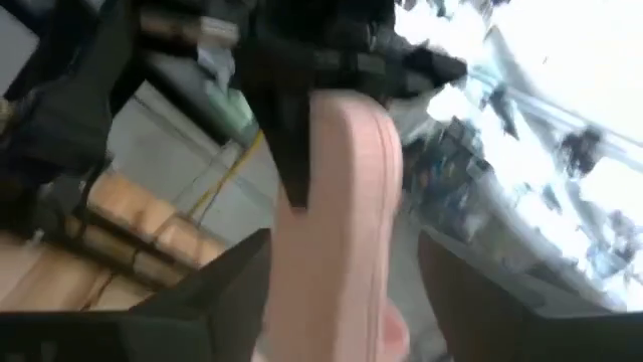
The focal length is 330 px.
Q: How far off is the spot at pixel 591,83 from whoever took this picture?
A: about 3.02 m
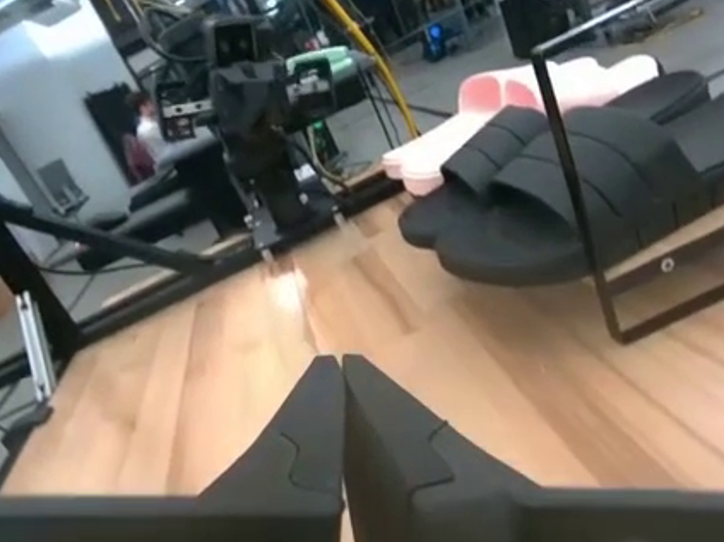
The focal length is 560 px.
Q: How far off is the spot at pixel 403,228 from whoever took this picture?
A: about 0.45 m
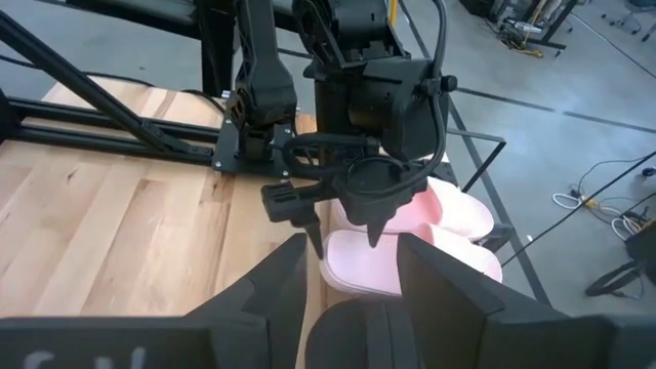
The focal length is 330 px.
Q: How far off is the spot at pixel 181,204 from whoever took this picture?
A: about 0.49 m
